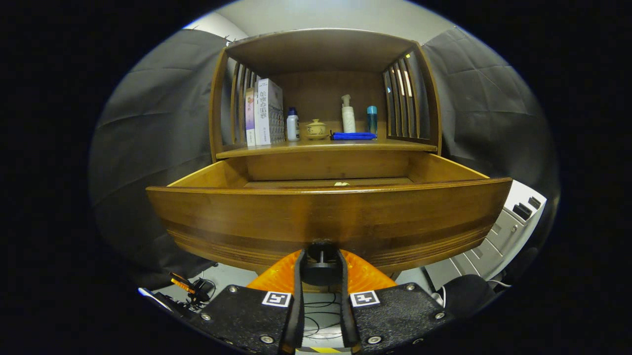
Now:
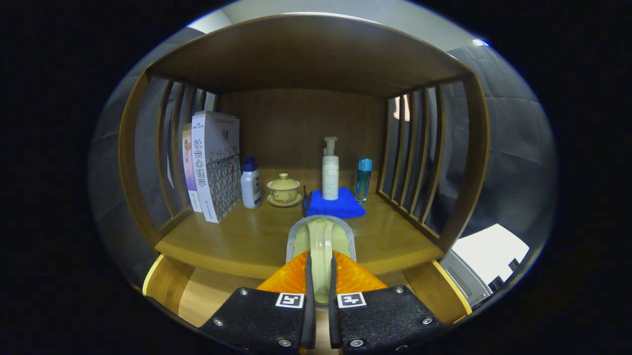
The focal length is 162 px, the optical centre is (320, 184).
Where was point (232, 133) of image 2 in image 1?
[279, 95]
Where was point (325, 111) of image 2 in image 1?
[340, 83]
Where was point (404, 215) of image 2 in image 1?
[405, 139]
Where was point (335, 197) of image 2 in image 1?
[353, 131]
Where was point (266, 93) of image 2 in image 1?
[298, 75]
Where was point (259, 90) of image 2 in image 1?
[293, 73]
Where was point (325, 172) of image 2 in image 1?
[344, 117]
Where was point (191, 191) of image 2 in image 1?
[249, 130]
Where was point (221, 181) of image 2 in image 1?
[274, 120]
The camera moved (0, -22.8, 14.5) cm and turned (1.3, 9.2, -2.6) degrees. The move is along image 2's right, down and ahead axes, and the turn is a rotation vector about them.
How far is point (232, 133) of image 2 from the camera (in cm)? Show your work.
Same point in image 1: (279, 95)
Lens distortion: too large to triangulate
Estimated depth ≈ 33.2 cm
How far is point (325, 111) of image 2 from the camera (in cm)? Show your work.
Same point in image 1: (340, 83)
Lens distortion: too large to triangulate
Estimated depth ≈ 42.0 cm
